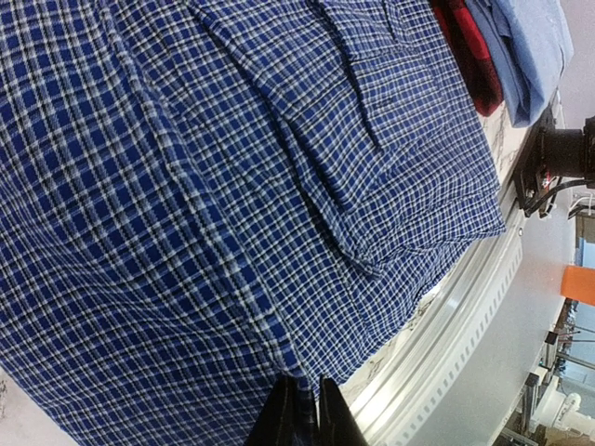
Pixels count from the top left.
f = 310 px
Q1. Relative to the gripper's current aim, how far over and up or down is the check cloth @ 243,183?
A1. 2.6 cm to the left, then 5.1 cm up

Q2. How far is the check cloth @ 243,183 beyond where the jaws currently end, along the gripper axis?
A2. 6.3 cm

